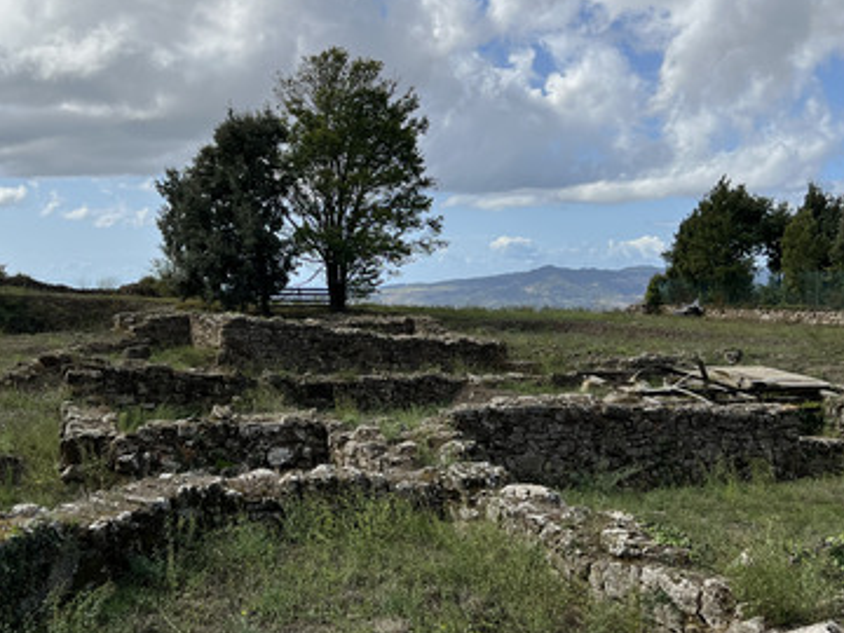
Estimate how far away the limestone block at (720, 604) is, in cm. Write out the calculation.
Endpoints: (716, 578), (716, 624)
True span ≈ 29.0 cm
Apparent span = 624 − 578 = 46 px
Focal length ≈ 780 px
Distance = focal length × true span / apparent span = 780 × 29.0 / 46 = 491.7 cm
